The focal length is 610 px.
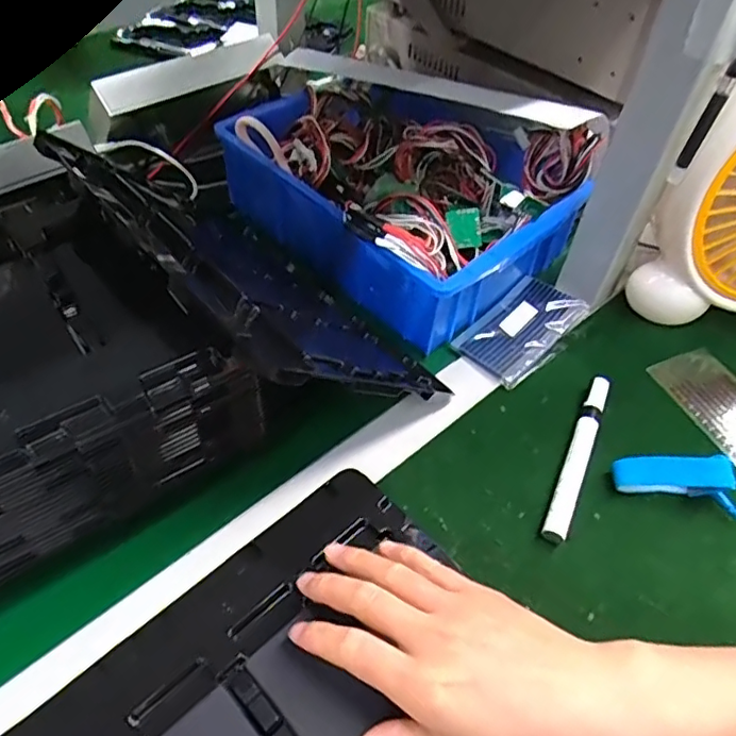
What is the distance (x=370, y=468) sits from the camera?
43.3cm

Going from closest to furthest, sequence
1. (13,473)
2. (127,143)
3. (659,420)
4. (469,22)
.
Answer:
(13,473), (659,420), (127,143), (469,22)

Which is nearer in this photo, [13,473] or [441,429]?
[13,473]

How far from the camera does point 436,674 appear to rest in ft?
0.939

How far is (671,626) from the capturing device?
367 millimetres

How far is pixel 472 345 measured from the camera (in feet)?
1.647

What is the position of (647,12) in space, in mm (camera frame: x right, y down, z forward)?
(216, -275, 470)

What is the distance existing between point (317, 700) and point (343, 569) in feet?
0.226

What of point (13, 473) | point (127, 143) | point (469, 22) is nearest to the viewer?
point (13, 473)

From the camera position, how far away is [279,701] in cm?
33.0

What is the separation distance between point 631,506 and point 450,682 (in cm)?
20.6

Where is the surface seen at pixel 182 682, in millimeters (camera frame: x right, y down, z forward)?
(-102, 172, 333)

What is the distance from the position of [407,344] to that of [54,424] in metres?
0.284

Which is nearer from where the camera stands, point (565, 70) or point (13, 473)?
point (13, 473)

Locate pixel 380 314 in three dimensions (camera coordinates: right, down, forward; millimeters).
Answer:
(10, -46, 519)

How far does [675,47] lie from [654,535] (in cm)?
31.1

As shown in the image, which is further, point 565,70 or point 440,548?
point 565,70

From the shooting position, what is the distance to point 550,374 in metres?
0.489

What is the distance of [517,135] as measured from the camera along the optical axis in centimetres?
52.4

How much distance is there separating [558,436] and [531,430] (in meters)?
0.021

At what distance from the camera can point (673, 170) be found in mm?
424

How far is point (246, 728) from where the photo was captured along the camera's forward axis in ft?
1.050

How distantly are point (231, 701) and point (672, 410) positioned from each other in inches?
14.77
